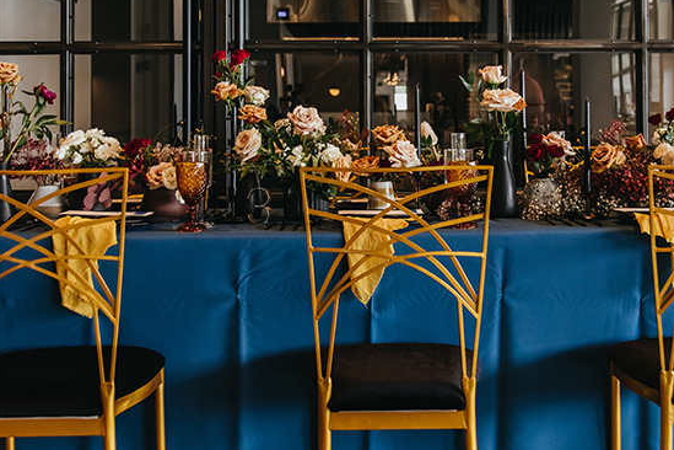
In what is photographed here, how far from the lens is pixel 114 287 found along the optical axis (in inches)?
91.3

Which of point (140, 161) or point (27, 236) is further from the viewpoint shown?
point (140, 161)

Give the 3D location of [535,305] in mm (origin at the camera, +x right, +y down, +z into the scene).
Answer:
(551, 223, 2314)

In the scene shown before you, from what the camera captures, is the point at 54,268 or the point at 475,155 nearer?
the point at 54,268

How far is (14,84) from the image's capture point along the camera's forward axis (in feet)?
9.00

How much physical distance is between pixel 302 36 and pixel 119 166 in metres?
1.18

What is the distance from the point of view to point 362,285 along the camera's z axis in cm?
226

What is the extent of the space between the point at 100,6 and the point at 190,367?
6.61 ft

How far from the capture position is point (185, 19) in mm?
3491

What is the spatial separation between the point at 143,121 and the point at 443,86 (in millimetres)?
1350

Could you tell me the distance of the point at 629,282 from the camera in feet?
7.58

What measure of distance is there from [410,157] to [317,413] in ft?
2.64

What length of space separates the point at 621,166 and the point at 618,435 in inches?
33.5

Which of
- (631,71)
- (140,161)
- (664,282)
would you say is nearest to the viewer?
(664,282)

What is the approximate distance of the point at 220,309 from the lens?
232 centimetres

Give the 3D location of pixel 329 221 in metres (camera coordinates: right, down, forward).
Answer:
(-0.02, -0.01, 2.62)

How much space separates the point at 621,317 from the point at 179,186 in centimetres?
131

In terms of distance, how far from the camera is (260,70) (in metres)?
3.61

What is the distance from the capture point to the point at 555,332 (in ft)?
7.61

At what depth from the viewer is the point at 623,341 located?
2.31 m

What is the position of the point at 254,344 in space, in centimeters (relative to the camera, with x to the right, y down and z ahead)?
(-22, 33, 233)

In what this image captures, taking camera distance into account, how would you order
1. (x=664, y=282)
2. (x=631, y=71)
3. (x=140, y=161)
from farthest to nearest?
(x=631, y=71)
(x=140, y=161)
(x=664, y=282)

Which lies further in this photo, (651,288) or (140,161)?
(140,161)
